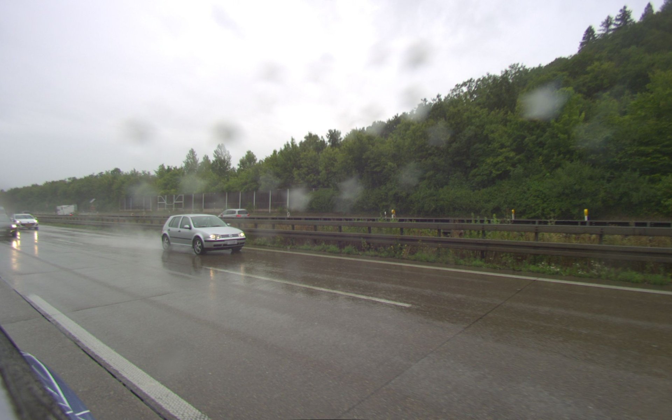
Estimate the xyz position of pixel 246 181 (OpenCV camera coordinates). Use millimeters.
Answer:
(-14239, -4484, 59231)

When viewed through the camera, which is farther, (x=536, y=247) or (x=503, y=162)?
(x=503, y=162)

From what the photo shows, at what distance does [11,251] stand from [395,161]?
3763cm

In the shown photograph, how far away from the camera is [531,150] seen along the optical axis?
3308cm

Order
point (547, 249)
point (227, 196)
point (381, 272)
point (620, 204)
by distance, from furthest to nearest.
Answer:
1. point (227, 196)
2. point (620, 204)
3. point (381, 272)
4. point (547, 249)

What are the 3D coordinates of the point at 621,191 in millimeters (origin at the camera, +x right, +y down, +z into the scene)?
(22667, -1271, 27227)

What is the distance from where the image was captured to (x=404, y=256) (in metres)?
11.0

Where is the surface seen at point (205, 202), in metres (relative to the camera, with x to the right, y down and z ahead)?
(-24.17, -1.21, 67.18)

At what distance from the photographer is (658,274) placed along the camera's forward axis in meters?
7.80

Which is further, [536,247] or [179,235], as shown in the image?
[179,235]

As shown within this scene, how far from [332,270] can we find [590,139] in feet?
96.5

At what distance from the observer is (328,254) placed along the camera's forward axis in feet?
42.4

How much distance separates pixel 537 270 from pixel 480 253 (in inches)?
55.1

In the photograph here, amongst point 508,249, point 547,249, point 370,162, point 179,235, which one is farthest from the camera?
point 370,162

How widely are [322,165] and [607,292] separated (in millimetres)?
44628

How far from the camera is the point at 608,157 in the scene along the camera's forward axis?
2957 cm

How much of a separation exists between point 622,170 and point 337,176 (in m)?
31.4

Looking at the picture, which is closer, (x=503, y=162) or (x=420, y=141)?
(x=503, y=162)

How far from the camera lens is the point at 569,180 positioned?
28.8 m

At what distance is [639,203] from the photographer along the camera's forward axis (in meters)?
26.0

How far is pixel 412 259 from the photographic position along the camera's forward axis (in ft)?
36.8

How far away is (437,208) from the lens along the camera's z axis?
36.2m

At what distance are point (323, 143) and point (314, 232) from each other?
46.4 meters
